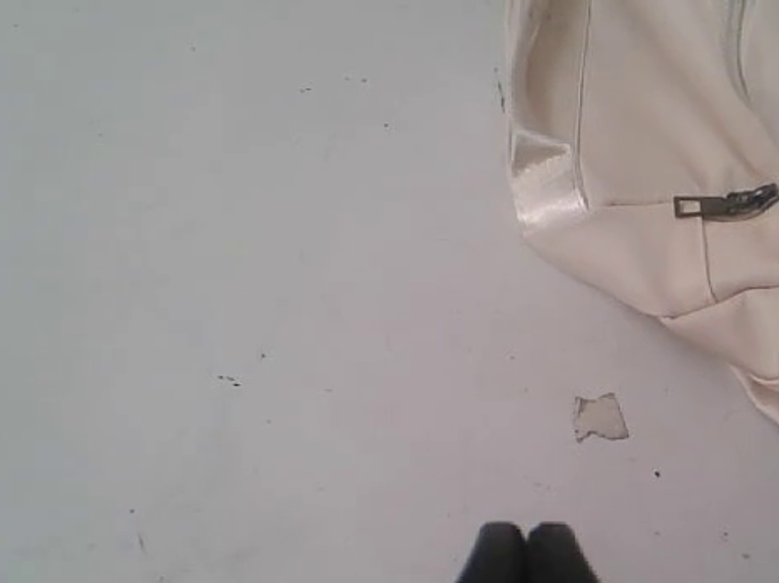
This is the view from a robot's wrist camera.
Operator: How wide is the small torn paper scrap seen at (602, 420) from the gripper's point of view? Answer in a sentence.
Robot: The small torn paper scrap seen at (602, 420) measures 2.0 centimetres across.
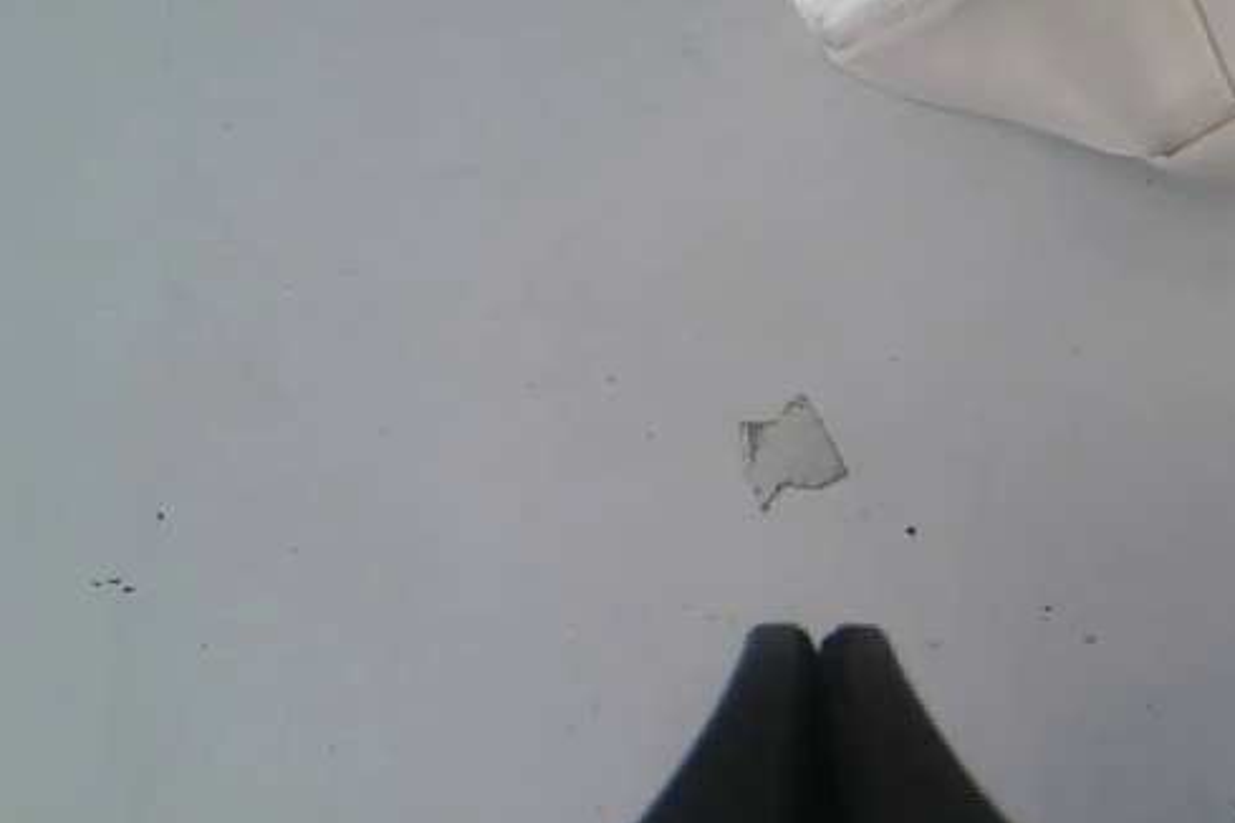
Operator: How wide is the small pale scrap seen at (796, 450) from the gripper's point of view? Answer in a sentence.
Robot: The small pale scrap seen at (796, 450) measures 2.1 centimetres across.
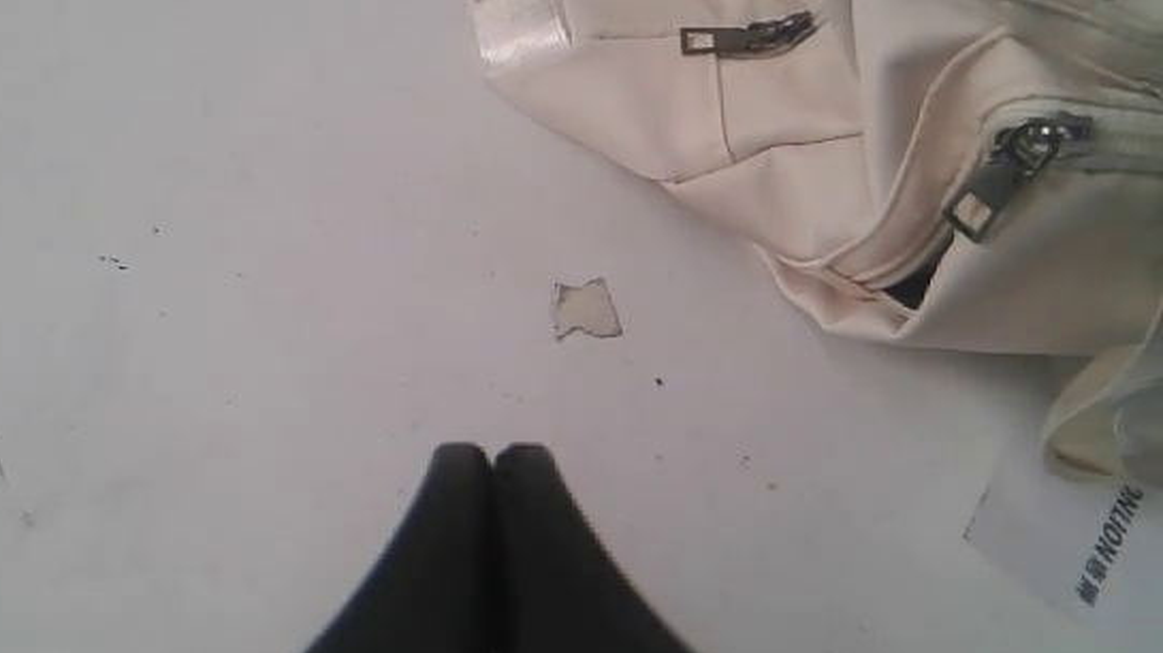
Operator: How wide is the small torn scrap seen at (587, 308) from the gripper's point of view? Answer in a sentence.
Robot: The small torn scrap seen at (587, 308) measures 2.0 centimetres across.
